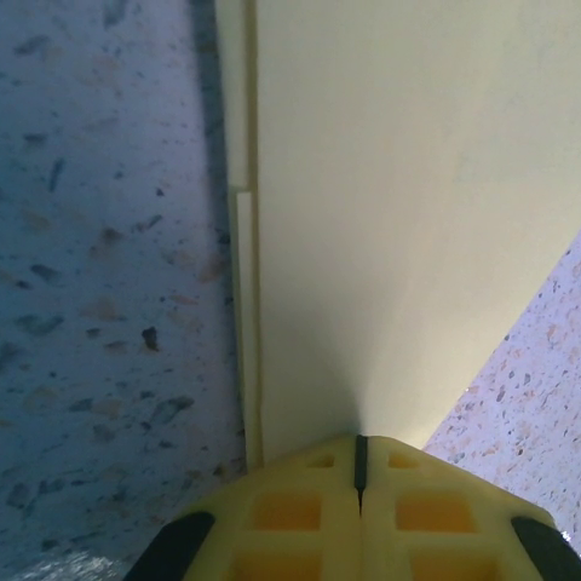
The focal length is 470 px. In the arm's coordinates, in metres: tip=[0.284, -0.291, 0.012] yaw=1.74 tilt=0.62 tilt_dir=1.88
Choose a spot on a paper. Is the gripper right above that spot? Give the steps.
Paper: at (427, 218)
Going straight down, the gripper lands at: (354, 456)
Gap right in the image ≈ 0.015 m
Gap up in the image ≈ 0.047 m
Image right, in the arm's axes = (cos(yaw), sin(yaw)) = (cos(1.74), sin(1.74)) = (-0.168, 0.986)
Image up, in the arm's axes = (-sin(yaw), cos(yaw)) = (-0.986, -0.168)
Move = gap right · image right + gap up · image up = 0.015 · (-0.168, 0.986) + 0.047 · (-0.986, -0.168) = (-0.049, 0.007) m
Target = tip + move = (0.284, -0.291) + (-0.049, 0.007) = (0.235, -0.284) m
Length of the move = √((-0.049)² + 0.007²) = 0.049 m
Lined up (within 0.02 m)? 0.049 ≥ 0.02, so no
